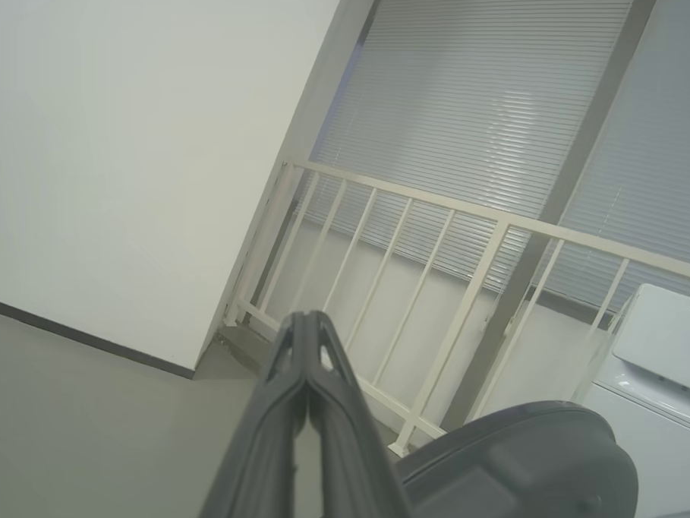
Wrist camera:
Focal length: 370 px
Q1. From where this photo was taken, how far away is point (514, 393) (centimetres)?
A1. Roughly 104 centimetres

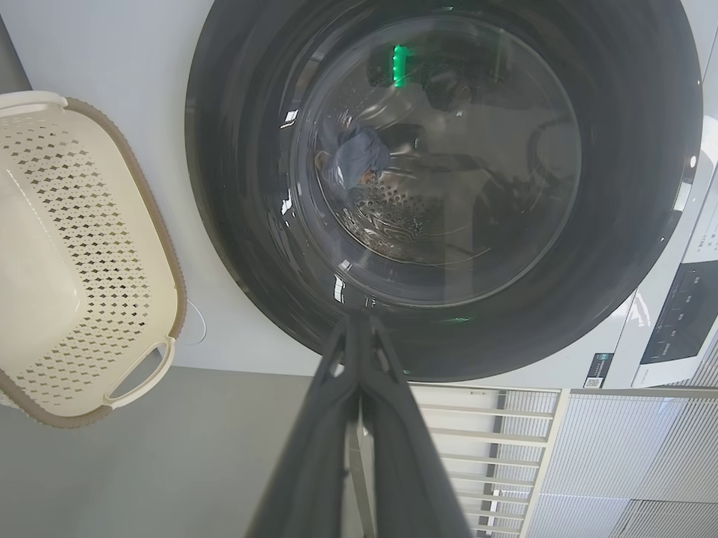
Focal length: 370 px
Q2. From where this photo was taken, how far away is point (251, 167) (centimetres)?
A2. Roughly 36 centimetres

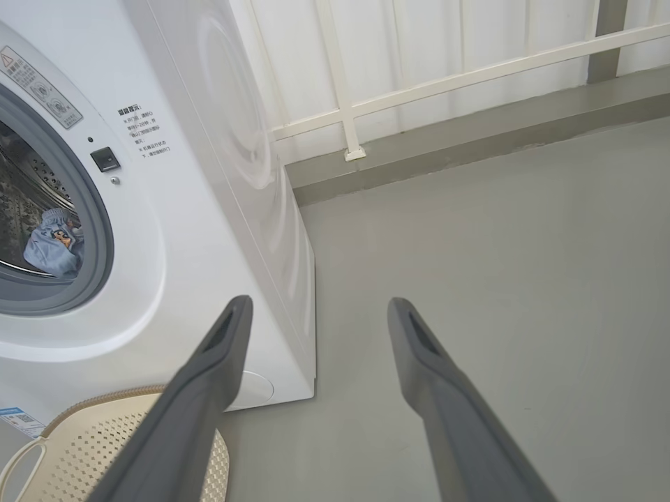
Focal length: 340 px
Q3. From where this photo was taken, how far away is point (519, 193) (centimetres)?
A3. Roughly 86 centimetres

